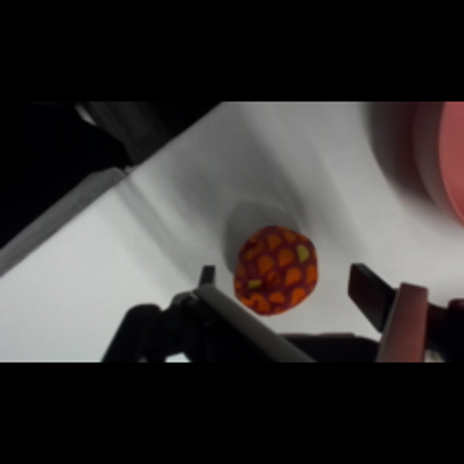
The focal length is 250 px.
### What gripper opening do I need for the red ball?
6 cm.

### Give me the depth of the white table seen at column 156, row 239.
22 cm.

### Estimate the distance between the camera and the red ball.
17 cm.

